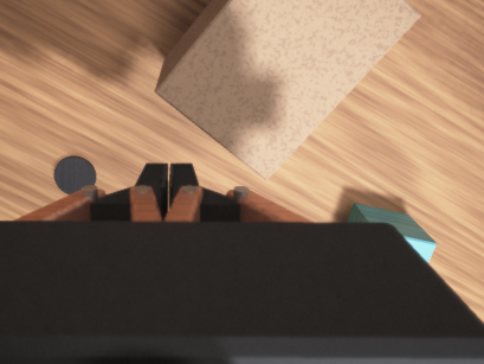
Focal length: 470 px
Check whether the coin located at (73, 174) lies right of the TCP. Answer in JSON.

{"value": false}

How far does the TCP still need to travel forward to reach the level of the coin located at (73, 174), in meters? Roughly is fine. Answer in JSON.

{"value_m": 0.08}

